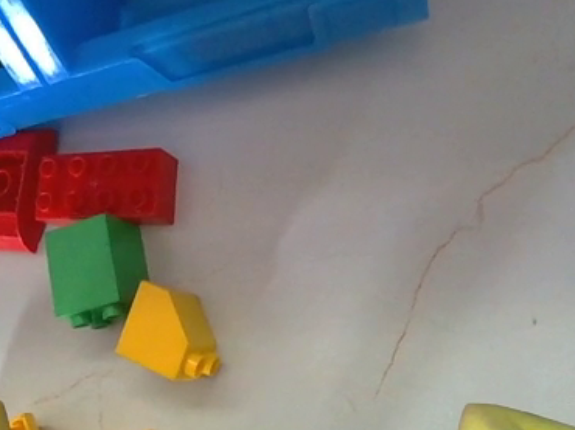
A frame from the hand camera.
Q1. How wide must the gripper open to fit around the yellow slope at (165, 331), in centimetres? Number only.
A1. 4.0

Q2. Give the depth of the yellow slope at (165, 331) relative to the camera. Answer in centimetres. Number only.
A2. 23.9

